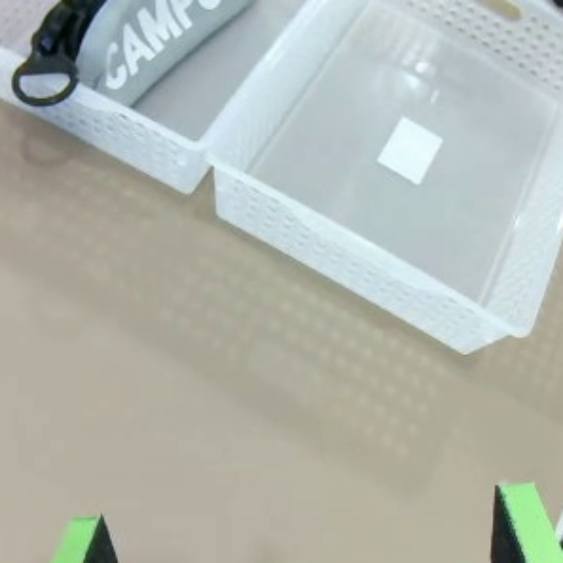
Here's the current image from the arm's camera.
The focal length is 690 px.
With columns numbered from the left edge, is the column shift that would bring the grey pouch to the centre negative or positive?

Positive

After a pan to centre the grey pouch that stops halfway, on which side of centre does the grey pouch remain, right or left?

Left

